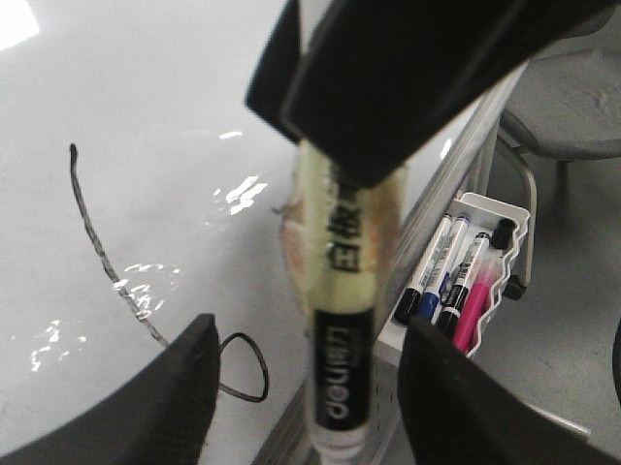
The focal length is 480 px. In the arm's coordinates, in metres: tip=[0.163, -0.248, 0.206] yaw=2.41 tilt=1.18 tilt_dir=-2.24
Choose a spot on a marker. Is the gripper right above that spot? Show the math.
Marker: at (343, 320)
Spot straight below the gripper: (309, 348)
Offset right in the picture ~ 0.009 m
Offset up in the picture ~ -0.007 m, after correcting for the viewing angle (in raw pixels, the point is above the landing spot)
Picture right, in the arm's axes = (cos(yaw), sin(yaw)) = (cos(2.41), sin(2.41)) = (-0.744, 0.668)
Picture up, in the arm's axes = (-sin(yaw), cos(yaw)) = (-0.668, -0.744)
Move = offset right * picture right + offset up * picture up = 0.009 * (-0.744, 0.668) + (-0.007) * (-0.668, -0.744) = (-0.002, 0.011) m
Target = tip + move = (0.163, -0.248) + (-0.002, 0.011) = (0.161, -0.237) m
Distance to move = sqrt((-0.002)**2 + 0.011**2) = 0.011 m
Lined up (within 0.02 m)? 0.011 < 0.02, so yes
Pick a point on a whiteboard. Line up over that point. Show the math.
Whiteboard: at (154, 126)
Spot straight below the gripper: (309, 348)
Offset right in the picture ~ -0.066 m
Offset up in the picture ~ 0.109 m
Picture right, in the arm's axes = (cos(yaw), sin(yaw)) = (cos(2.41), sin(2.41)) = (-0.744, 0.668)
Picture up, in the arm's axes = (-sin(yaw), cos(yaw)) = (-0.668, -0.744)
Move = offset right * picture right + offset up * picture up = -0.066 * (-0.744, 0.668) + 0.109 * (-0.668, -0.744) = (-0.024, -0.125) m
Target = tip + move = (0.163, -0.248) + (-0.024, -0.125) = (0.139, -0.373) m
Distance to move = sqrt((-0.024)**2 + (-0.125)**2) = 0.127 m
Already lined up (within 0.02 m)? 0.127 >= 0.02, so no
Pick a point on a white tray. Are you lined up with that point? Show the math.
White tray: at (505, 219)
Spot straight below the gripper: (309, 348)
Offset right in the picture ~ 0.176 m
Offset up in the picture ~ 0.310 m
Picture right, in the arm's axes = (cos(yaw), sin(yaw)) = (cos(2.41), sin(2.41)) = (-0.744, 0.668)
Picture up, in the arm's axes = (-sin(yaw), cos(yaw)) = (-0.668, -0.744)
Move = offset right * picture right + offset up * picture up = 0.176 * (-0.744, 0.668) + 0.310 * (-0.668, -0.744) = (-0.338, -0.113) m
Target = tip + move = (0.163, -0.248) + (-0.338, -0.113) = (-0.175, -0.361) m
Distance to move = sqrt((-0.338)**2 + (-0.113)**2) = 0.356 m
Lined up (within 0.02 m)? 0.356 >= 0.02, so no
